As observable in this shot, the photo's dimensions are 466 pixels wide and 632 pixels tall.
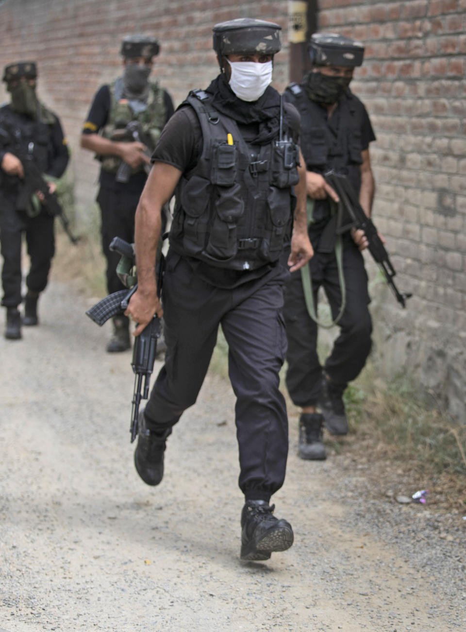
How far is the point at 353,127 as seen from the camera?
8781 mm

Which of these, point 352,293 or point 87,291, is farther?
point 87,291

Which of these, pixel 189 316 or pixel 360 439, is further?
pixel 360 439

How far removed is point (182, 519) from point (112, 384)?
4152mm

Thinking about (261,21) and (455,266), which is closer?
(261,21)

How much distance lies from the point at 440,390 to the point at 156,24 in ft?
27.5

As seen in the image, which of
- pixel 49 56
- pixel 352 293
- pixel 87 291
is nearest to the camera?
pixel 352 293

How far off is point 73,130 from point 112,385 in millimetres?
11268

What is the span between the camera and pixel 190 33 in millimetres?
15836

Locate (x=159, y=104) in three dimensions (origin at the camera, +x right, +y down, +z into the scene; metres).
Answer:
(-0.52, -1.50, 12.41)

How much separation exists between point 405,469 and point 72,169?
15069 millimetres

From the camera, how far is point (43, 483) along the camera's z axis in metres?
8.48

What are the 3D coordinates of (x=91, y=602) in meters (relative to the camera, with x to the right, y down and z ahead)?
(-0.49, 1.00, 6.07)

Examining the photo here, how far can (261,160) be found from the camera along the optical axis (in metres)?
6.61

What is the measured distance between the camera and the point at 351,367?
9109mm

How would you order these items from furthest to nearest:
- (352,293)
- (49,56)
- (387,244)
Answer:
1. (49,56)
2. (387,244)
3. (352,293)

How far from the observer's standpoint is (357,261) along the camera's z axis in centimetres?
904

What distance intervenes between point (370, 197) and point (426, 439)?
1325mm

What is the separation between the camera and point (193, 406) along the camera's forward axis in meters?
11.1

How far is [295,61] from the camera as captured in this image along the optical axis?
10.9m

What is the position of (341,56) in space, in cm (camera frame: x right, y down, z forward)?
(53, -126, 846)

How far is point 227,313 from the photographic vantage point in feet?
22.5

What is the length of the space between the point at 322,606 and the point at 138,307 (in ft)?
4.79
